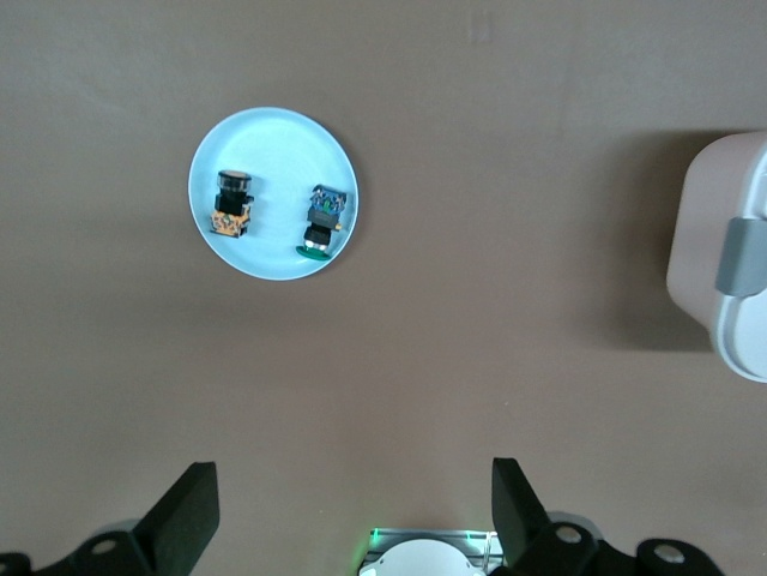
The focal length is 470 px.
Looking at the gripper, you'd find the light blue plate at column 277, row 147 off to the left in this shot.
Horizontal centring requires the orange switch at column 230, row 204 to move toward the right.
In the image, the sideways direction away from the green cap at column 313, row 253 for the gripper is right.
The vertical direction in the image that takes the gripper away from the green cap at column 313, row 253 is down.
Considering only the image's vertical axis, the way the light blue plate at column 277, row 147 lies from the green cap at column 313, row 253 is up.
